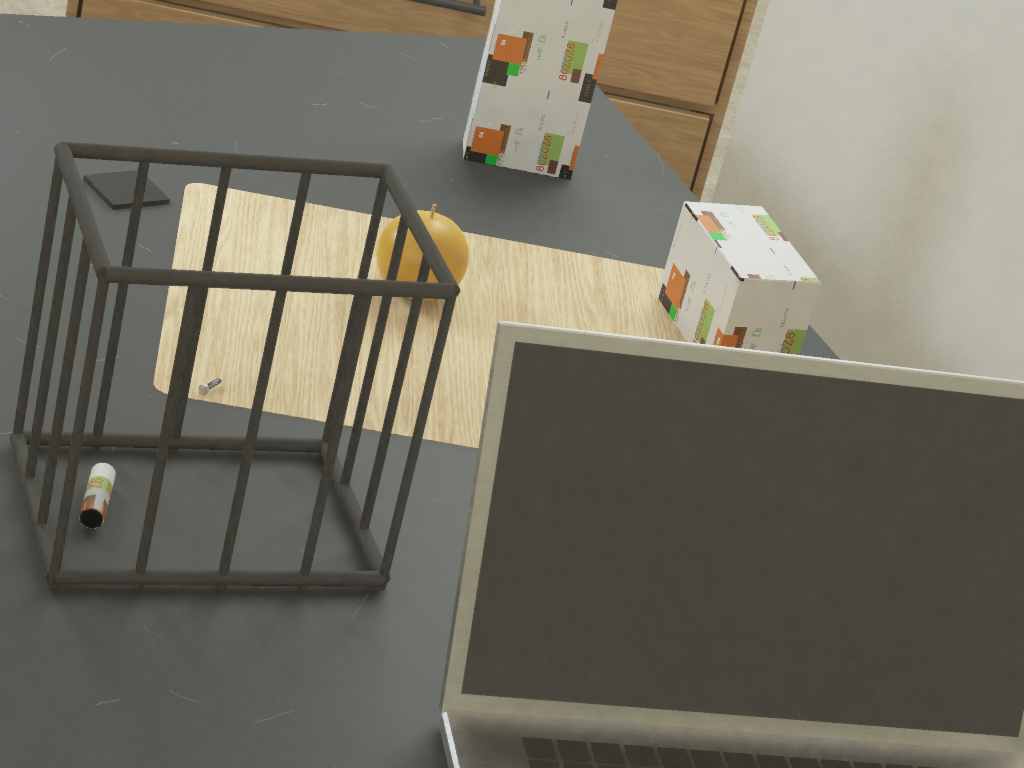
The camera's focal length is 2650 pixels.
I'd like to know the distance between the battery located at column 97, row 496 and the point at column 427, row 183.
(A) 2 ft (B) 3 ft
Answer:
(A) 2 ft
Which is the more faraway one, the battery located at column 97, row 496 or the box located at column 737, row 280?
(A) the battery (B) the box
Answer:
(B) the box
Depth of the point at column 971, row 659 from the viewer?
(A) 5 ft (B) 3 ft (C) 1 ft
Answer:
(A) 5 ft
